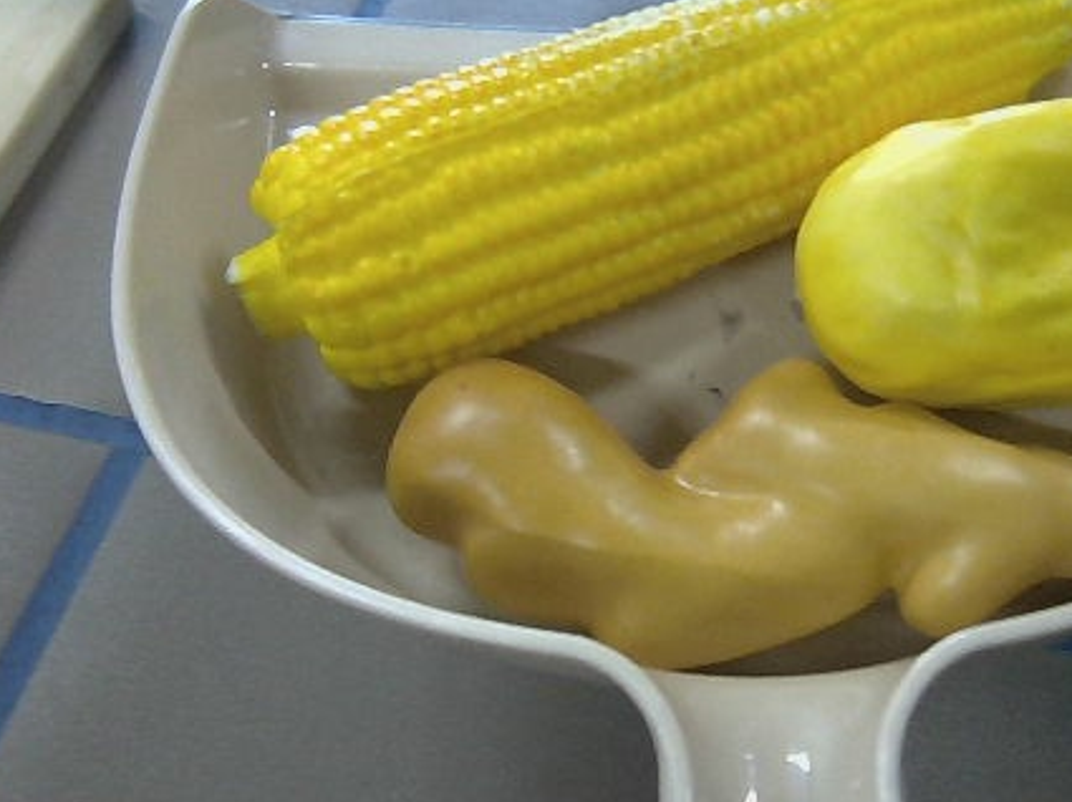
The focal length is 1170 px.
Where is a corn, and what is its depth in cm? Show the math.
Position in the image: (533, 190)
Endpoints: (636, 14), (726, 255)
Apparent size = √((726 - 636)² + (255 - 14)²) = 257 px
Actual size ≈ 4.7 cm
Distance from the camera = focal length · actual size / apparent size = 1170 · 4.7 / 257 = 21.4 cm
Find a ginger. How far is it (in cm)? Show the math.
Position in the image: (813, 505)
Endpoints: (775, 366), (775, 644)
Apparent size = 644 - 366 = 278 px
Actual size ≈ 4.6 cm
Distance from the camera = focal length · actual size / apparent size = 1170 · 4.6 / 278 = 19.4 cm
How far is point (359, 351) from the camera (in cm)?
20.5
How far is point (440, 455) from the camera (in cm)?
18.8
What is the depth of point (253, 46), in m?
0.240
